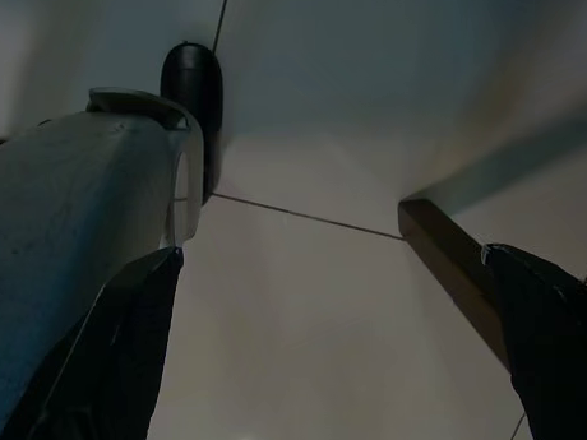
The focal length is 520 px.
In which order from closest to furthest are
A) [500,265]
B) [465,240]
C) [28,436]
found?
[28,436] < [500,265] < [465,240]

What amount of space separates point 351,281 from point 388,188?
0.136 m

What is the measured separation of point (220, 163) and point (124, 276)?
50.6cm

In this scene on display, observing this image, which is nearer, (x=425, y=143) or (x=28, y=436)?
(x=28, y=436)

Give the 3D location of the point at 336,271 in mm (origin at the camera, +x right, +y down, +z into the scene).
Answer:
(55, 64, 662)

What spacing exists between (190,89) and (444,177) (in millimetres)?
305

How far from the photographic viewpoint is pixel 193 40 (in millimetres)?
543

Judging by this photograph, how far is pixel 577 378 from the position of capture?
0.260 feet

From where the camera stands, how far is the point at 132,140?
0.177 meters

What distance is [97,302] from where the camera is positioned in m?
0.082

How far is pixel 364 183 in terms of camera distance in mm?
601

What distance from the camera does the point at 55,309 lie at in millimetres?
106

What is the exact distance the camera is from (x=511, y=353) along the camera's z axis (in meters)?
0.100

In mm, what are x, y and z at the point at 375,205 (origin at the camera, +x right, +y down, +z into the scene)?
(98, -17, 612)

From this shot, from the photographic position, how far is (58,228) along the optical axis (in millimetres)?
120

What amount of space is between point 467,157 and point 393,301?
209 millimetres

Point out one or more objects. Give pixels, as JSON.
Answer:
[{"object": "tabletop leg", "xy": [449, 269]}]

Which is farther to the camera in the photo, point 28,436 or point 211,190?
point 211,190
